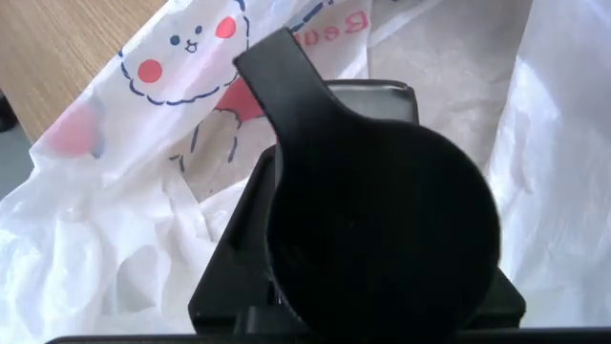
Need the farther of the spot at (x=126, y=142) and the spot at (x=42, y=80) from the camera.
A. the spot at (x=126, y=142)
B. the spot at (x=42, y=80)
B

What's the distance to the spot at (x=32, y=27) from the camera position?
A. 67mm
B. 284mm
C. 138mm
B

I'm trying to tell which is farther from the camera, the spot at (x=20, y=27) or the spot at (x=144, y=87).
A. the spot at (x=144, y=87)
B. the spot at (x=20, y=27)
B

